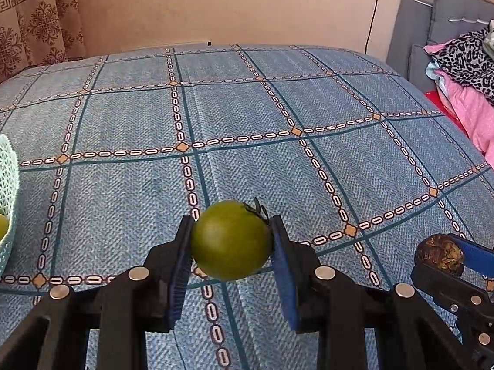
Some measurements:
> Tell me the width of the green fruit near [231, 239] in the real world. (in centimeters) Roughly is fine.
3 cm.
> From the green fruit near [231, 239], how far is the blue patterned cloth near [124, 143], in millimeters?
202 mm.
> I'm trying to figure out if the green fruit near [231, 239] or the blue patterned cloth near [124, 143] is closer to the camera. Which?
The green fruit.
